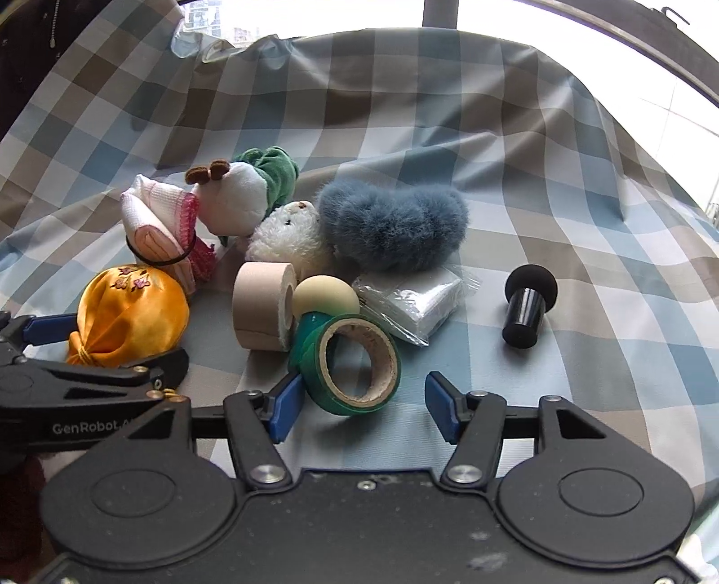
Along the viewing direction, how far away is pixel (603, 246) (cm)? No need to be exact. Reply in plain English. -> Pixel (603, 246) appears at a camera distance of 29 cm.
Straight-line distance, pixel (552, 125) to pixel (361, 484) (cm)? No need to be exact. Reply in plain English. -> In the real scene, pixel (552, 125) and pixel (361, 484) are separated by 44 cm, point to point.
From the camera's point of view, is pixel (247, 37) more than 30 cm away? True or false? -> True
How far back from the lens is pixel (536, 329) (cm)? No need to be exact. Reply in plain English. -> From the lens, pixel (536, 329) is about 18 cm away.
